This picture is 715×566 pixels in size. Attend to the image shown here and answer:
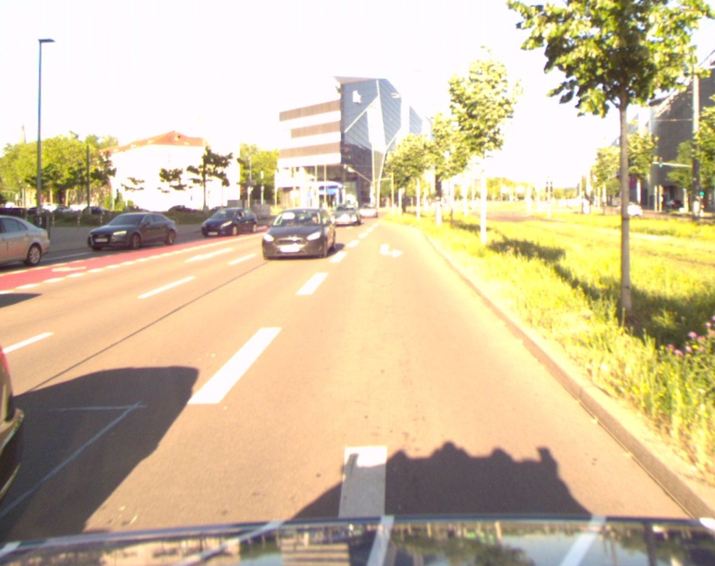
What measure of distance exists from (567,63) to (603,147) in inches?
1830

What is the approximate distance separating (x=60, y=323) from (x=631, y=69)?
28.3 feet

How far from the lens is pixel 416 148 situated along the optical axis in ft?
134

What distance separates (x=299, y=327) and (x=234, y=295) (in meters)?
3.42

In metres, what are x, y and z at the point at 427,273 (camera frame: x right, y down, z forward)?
(1.65, -0.25, 14.20)

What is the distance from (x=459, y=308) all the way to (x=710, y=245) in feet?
51.2

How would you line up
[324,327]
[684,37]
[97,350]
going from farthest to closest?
1. [324,327]
2. [97,350]
3. [684,37]

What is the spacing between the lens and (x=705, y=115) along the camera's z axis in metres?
28.3

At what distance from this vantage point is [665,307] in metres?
8.81

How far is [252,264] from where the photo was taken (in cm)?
1791

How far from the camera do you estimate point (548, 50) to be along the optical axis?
22.5 ft

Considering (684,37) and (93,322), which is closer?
(684,37)

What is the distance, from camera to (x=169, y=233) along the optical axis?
26427mm

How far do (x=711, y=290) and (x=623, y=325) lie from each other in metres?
4.23

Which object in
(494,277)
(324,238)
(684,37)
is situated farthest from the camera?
(324,238)

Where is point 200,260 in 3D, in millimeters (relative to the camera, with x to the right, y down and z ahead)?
(-4711, -748, 19304)

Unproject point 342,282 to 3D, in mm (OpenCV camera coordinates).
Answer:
(-251, -47, 13060)

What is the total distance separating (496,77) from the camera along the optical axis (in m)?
17.7

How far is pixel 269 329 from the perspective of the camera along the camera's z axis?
8.70 m

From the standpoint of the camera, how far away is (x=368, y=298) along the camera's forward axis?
10884 mm

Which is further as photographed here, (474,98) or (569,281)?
(474,98)

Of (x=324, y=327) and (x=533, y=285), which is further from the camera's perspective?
(x=533, y=285)

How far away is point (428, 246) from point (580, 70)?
48.8ft
